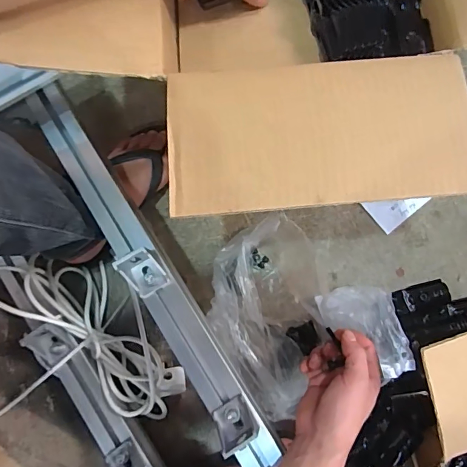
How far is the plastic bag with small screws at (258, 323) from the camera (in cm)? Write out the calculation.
Opposite edges: (289, 218), (267, 417)
Real size ≈ 27.1 cm
Size in pixels = √((289 - 267)² + (417 - 218)²) = 200 px
Focal length ≈ 400 px
Depth = focal length · real size / size in pixels = 400 · 27.1 / 200 = 54.2 cm
